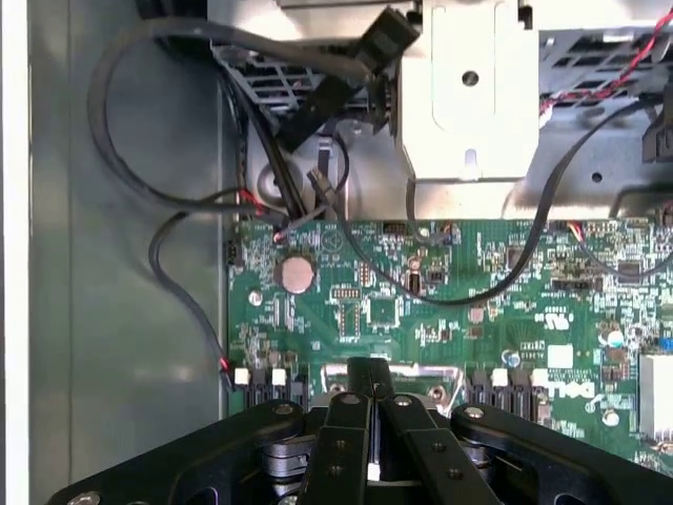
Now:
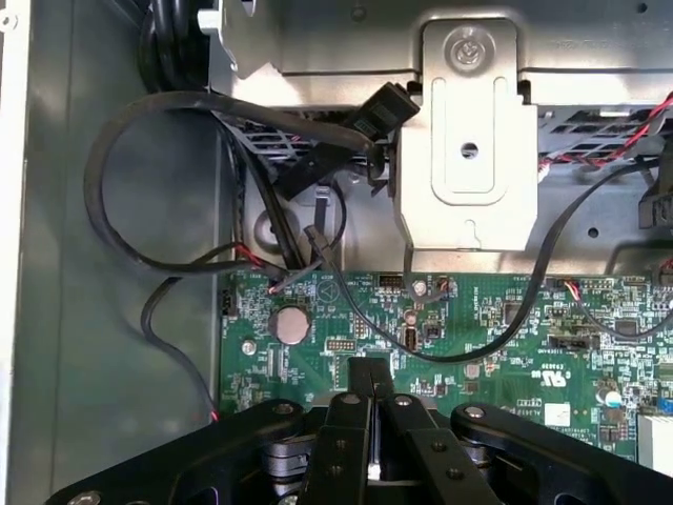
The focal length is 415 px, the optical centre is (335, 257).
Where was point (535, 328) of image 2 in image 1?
[538, 272]
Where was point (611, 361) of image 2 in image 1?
[614, 303]
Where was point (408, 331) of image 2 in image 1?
[412, 276]
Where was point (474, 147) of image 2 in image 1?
[475, 76]
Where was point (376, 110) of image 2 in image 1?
[377, 39]
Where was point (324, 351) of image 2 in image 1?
[329, 300]
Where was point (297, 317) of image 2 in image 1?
[301, 266]
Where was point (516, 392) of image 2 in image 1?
[520, 336]
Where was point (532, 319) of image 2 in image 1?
[535, 263]
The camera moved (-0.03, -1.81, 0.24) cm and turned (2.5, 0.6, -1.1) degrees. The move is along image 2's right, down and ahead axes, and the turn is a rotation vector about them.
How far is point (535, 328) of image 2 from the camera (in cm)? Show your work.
In image 1: (538, 272)
Lens distortion: small
With the camera's turn undone = (538, 272) rotated by (-2.5, -0.6, 1.1) degrees = (533, 294)
Parallax in y = 294 - 328 = -34 px
Pixels from centre = 294 - 257 = 37 px
Depth = (focal length · move down - pixels from centre · move ahead) / parallax = (415 · (-1.81) - 37 · 0.24) / (-34) = (-751.15 - 8.88) / (-34) = -760.03 / (-34) = 22.4 cm
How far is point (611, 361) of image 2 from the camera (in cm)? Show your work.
In image 1: (614, 303)
Lens distortion: small
With the camera's turn undone = (614, 303) rotated by (-2.5, -0.6, 1.1) degrees = (608, 326)
Parallax in y = 326 - 361 = -35 px
Pixels from centre = 326 - 257 = 69 px
Depth = (focal length · move down - pixels from centre · move ahead) / parallax = (415 · (-1.81) - 69 · 0.24) / (-35) = (-751.15 - 16.56) / (-35) = -767.71 / (-35) = 21.9 cm
